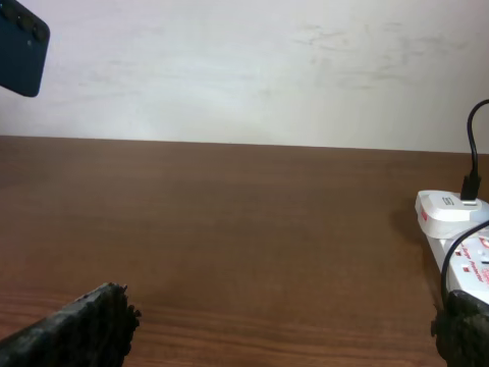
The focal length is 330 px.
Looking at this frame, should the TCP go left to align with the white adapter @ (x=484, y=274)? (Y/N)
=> N
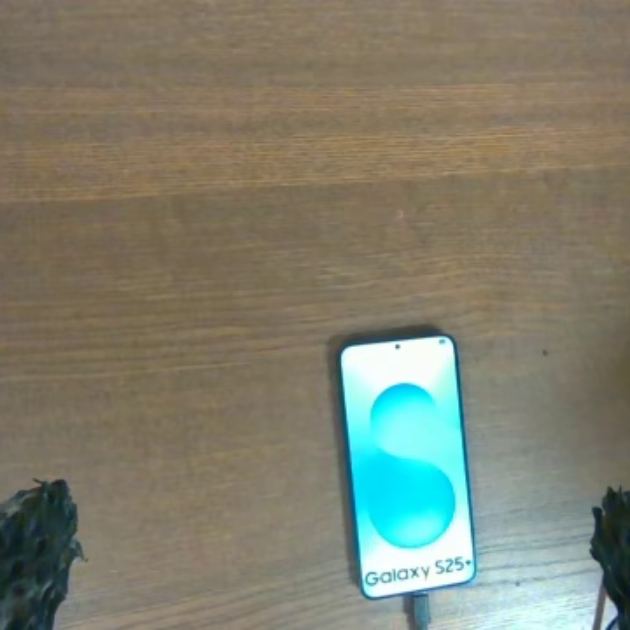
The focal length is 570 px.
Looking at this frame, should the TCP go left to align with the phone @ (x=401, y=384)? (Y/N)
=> N
